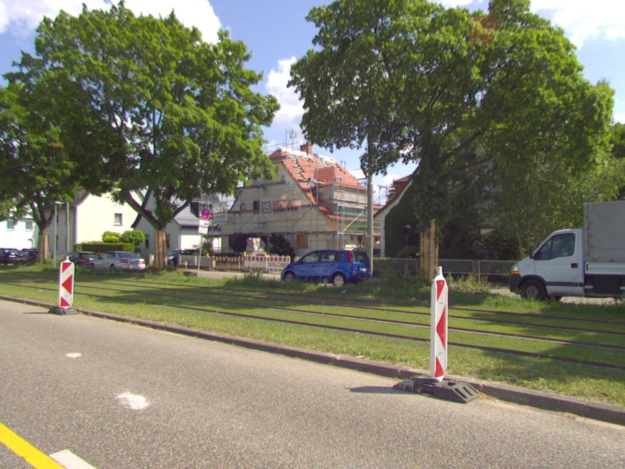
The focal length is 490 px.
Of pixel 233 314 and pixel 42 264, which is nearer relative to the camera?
pixel 233 314

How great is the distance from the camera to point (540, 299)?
13.8 m

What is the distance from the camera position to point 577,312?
1153cm

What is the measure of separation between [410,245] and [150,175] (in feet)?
51.3

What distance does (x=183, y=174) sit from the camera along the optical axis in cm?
2758

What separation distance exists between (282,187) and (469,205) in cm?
2060

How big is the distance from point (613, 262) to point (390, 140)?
8.87 meters

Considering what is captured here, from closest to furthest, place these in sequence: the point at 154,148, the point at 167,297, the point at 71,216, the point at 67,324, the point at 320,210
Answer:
the point at 67,324, the point at 167,297, the point at 154,148, the point at 320,210, the point at 71,216

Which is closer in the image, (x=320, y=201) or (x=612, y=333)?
(x=612, y=333)

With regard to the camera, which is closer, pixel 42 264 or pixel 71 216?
pixel 42 264

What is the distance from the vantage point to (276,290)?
18.5m

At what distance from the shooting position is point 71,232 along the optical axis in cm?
6123

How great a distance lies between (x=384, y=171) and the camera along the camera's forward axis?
769 inches

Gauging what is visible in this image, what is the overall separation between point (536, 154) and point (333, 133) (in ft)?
21.1

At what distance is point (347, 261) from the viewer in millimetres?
18710

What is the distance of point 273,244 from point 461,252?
57.5 ft

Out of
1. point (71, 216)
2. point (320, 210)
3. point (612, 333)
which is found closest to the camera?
point (612, 333)

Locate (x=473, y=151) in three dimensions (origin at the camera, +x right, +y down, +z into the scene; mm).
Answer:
(7610, -3799, 23243)

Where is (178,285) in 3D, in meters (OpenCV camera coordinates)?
(-5.84, 2.17, 21.38)

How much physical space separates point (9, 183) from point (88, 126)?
18.2 m

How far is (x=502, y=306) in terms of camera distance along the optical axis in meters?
12.8

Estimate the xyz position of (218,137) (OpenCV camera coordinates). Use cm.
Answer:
(-455, -458, 2394)

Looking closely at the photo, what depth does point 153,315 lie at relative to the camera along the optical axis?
36.1ft
